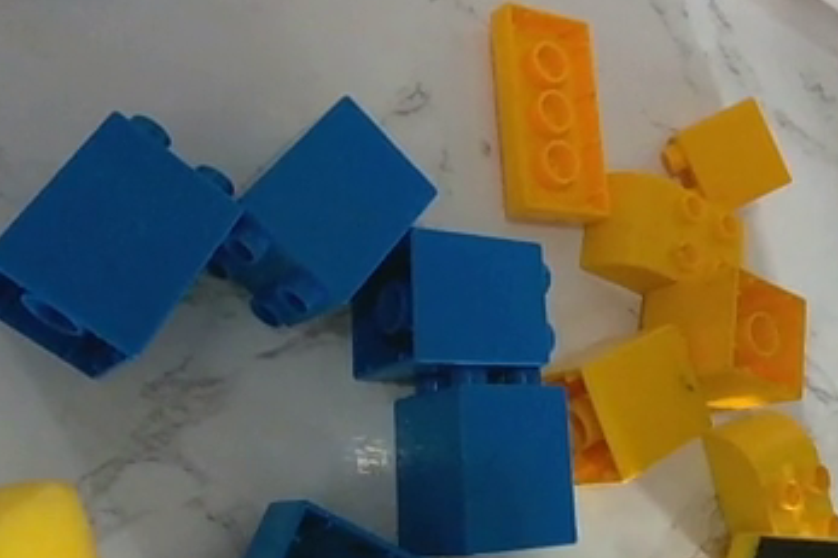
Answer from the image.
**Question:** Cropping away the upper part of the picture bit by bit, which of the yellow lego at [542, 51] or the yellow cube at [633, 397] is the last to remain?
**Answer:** the yellow cube

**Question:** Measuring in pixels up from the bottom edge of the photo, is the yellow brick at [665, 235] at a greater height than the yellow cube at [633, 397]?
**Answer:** yes

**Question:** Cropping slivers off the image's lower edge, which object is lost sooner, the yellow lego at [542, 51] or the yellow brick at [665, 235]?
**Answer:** the yellow brick

